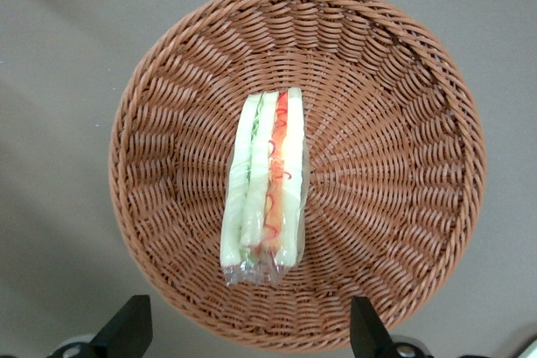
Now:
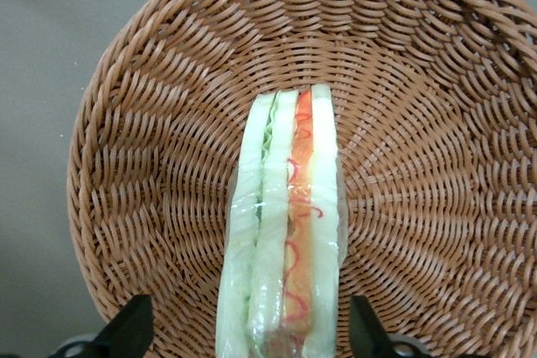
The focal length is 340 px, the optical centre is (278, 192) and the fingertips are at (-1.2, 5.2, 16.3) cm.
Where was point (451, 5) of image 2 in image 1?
[384, 33]
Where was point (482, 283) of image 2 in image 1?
[415, 235]
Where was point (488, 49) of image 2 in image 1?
[411, 64]
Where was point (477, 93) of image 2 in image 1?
[409, 94]
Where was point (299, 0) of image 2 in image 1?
[278, 26]
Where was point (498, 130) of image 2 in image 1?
[424, 121]
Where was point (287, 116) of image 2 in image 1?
[270, 111]
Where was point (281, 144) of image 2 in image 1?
[264, 130]
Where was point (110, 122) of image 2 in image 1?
[141, 114]
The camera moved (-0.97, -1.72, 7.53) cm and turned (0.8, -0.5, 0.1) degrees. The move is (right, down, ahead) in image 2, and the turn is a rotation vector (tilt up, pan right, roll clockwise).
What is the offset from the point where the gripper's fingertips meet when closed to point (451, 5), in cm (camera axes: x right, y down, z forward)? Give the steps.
Same point in image 1: (384, 33)
Lens distortion: small
Without the rotation = (384, 33) rotated by (-0.8, 0.5, -0.1) degrees = (386, 38)
Parallax in x = 386 - 451 = -65 px
Pixels from centre = 386 - 278 = 108 px
Depth = (focal length * move right - pixels from centre * move ahead) / parallax = (340 * (-0.97) - 108 * 7.53) / (-65) = (-329.8 - 813.24) / (-65) = -1143.04 / (-65) = 17.6 cm
Right of the camera = (x - centre x) * depth / focal length = (451 - 278) * 17.6 / 340 = 9.0 cm
Down from the camera = (y - centre y) * depth / focal length = (5 - 192) * 17.6 / 340 = -9.7 cm
From the fingertips = (right, down, depth) - fingertips = (9.0, -9.7, 17.6) - (-1.2, 5.2, 16.3) = (10.2, -14.9, 1.3) cm
Between the fingers? no
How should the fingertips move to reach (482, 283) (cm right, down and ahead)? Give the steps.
Same point in image 1: (415, 235)
Lens distortion: small
Without the rotation = (415, 235) rotated by (-0.8, 0.5, -0.1) degrees = (419, 240)
Parallax in x = 419 - 482 = -63 px
Pixels from centre = 419 - 278 = 141 px
Depth = (focal length * move right - pixels from centre * move ahead) / parallax = (340 * (-0.97) - 141 * 7.53) / (-63) = (-329.8 - 1061.73) / (-63) = -1391.53 / (-63) = 22.1 cm
Right of the camera = (x - centre x) * depth / focal length = (482 - 278) * 22.1 / 340 = 13.3 cm
Down from the camera = (y - centre y) * depth / focal length = (283 - 192) * 22.1 / 340 = 5.9 cm
From the fingertips = (right, down, depth) - fingertips = (13.3, 5.9, 22.1) - (-1.2, 5.2, 16.3) = (14.5, 0.7, 5.8) cm
Between the fingers? no
